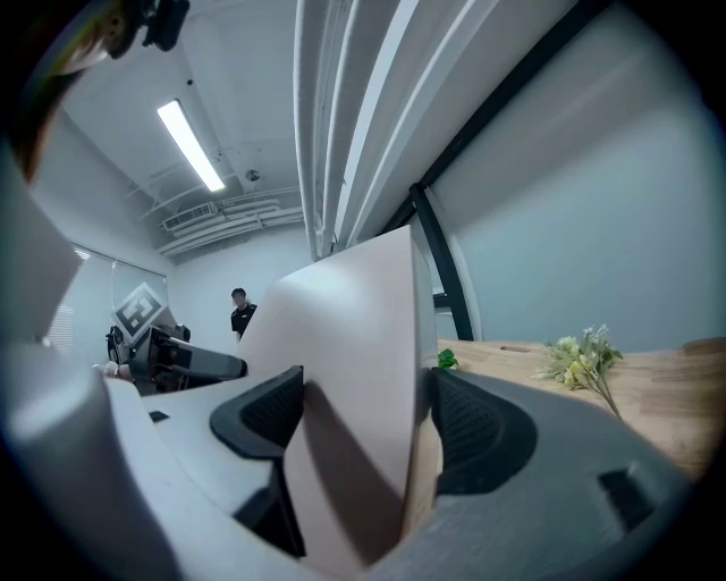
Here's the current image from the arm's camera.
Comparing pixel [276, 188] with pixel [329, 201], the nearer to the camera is pixel [329, 201].
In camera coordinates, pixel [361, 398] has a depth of 0.07 metres.
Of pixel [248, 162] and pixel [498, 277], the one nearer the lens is pixel [498, 277].
